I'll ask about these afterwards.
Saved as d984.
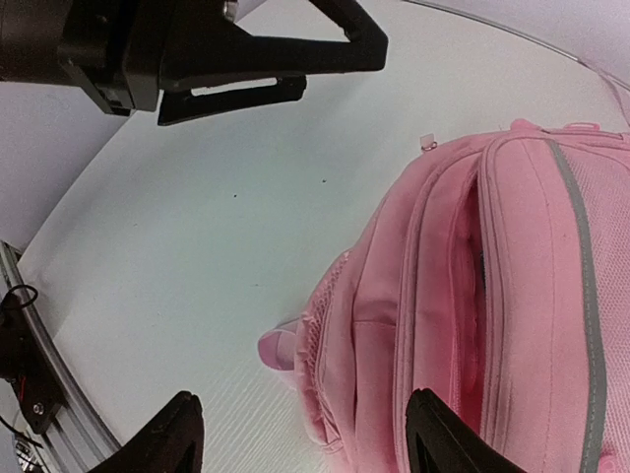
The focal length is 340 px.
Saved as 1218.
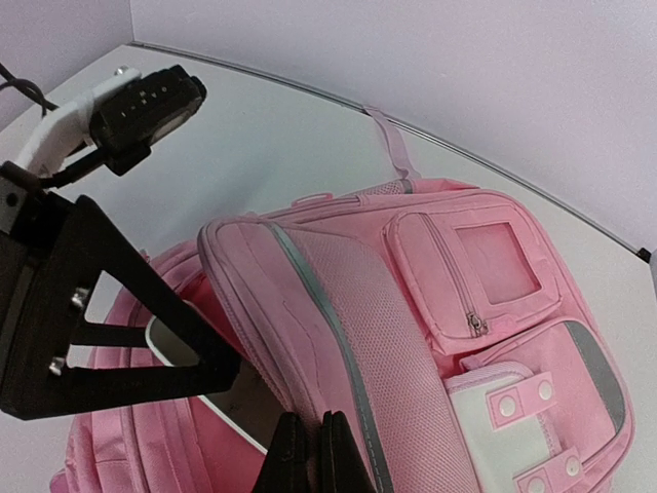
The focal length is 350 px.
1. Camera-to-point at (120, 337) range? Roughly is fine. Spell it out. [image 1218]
sixteen centimetres
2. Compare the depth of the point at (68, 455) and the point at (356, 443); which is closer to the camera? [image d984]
the point at (356, 443)
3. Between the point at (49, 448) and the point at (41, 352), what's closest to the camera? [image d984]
the point at (49, 448)
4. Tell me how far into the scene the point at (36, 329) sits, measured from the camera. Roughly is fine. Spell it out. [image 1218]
seven centimetres
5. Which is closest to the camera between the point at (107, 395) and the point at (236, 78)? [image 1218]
the point at (107, 395)
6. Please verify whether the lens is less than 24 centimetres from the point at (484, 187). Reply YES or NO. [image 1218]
NO
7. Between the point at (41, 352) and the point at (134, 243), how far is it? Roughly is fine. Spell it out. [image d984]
eighteen centimetres
